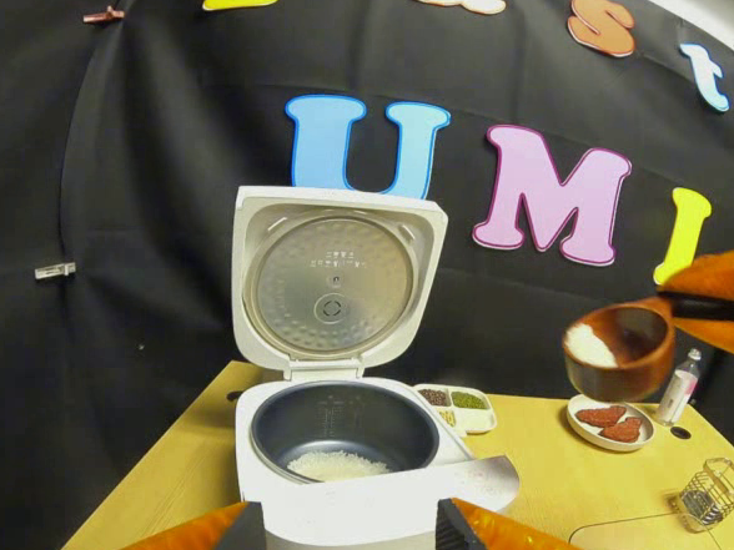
A list of the two items meant to run from right to left was accidentally written left to right. Which item heads that mistaken list, the lid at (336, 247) or the small bottle at (685, 376)? Answer: The lid.
To guard the small bottle at (685, 376) against a sideways collision with the lid, on which side of the small bottle at (685, 376) should a bumper go, left or right? Answer: Left.
